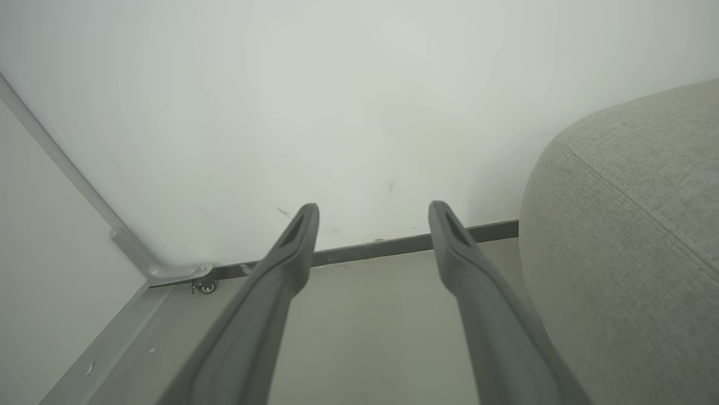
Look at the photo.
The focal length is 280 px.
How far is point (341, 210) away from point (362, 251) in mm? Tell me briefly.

Straight line: 137 mm.

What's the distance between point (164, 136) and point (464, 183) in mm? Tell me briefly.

roughly 653 mm

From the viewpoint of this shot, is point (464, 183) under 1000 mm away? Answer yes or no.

yes

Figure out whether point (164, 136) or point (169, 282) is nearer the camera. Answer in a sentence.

It looks like point (164, 136) is nearer.

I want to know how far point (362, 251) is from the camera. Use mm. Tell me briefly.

Estimated at 740 mm.

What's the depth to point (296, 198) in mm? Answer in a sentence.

That's 659 mm.

